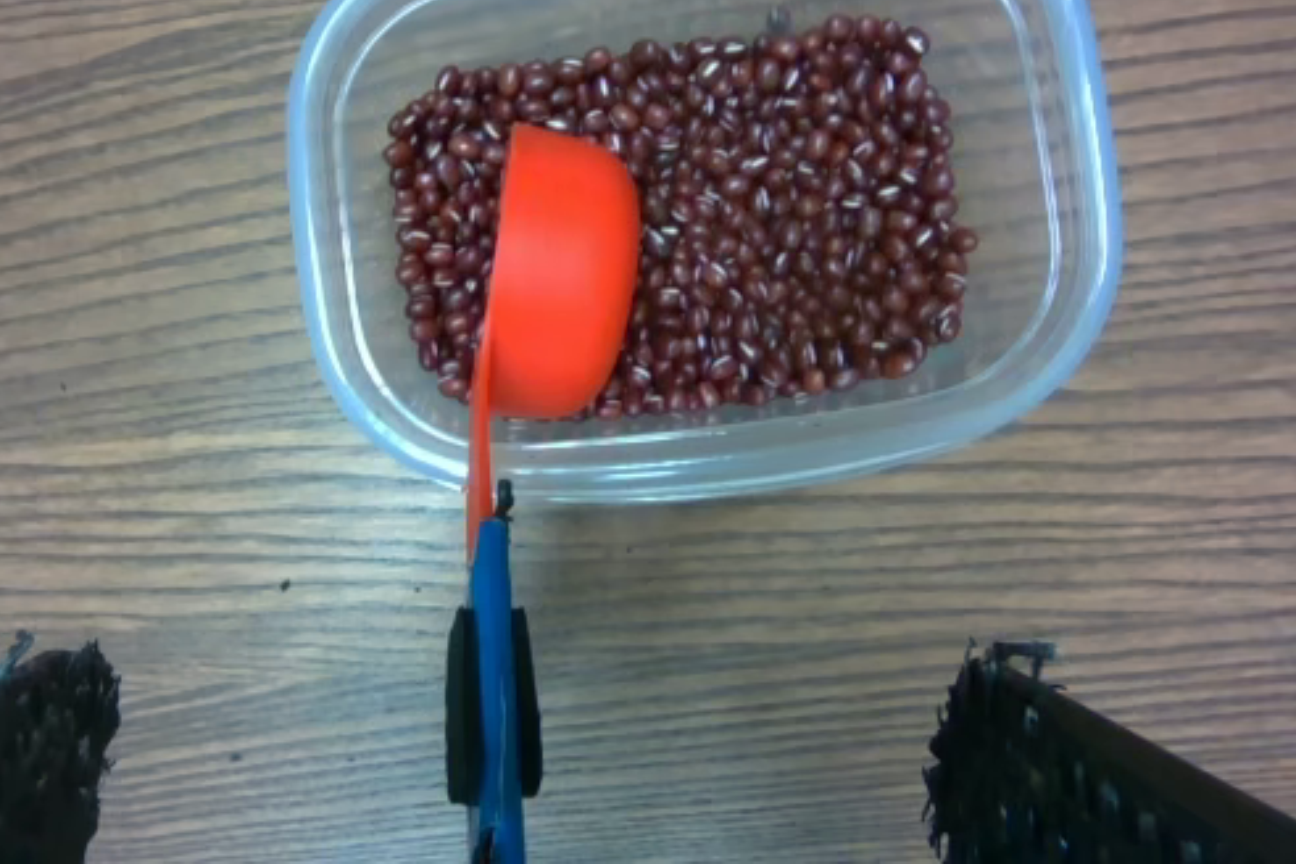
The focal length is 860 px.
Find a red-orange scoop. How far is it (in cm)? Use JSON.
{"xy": [570, 235], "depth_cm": 16.3}
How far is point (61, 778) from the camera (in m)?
0.084
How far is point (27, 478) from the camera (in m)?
0.250
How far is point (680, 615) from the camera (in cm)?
23.6
